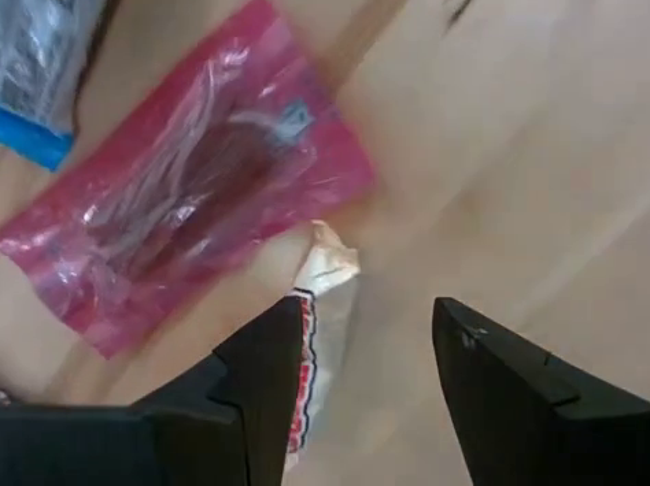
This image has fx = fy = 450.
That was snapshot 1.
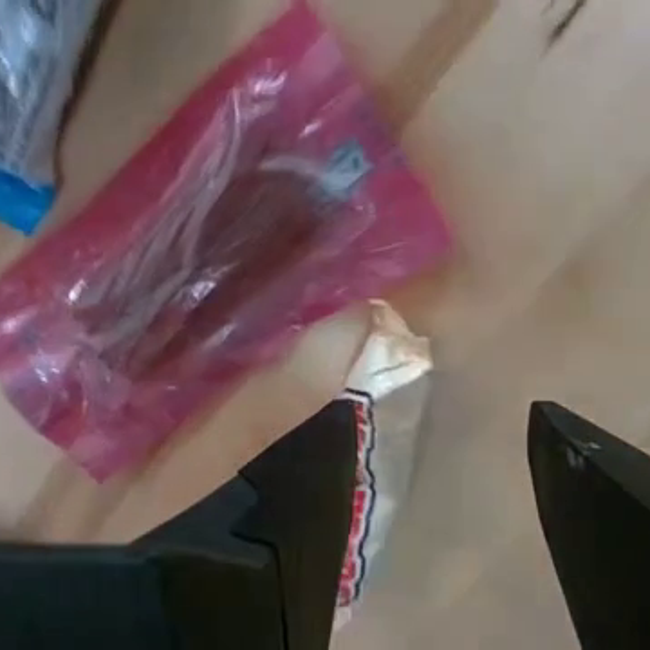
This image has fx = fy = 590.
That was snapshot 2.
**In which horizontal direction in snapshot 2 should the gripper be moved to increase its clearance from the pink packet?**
right

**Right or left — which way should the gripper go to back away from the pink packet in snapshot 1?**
right

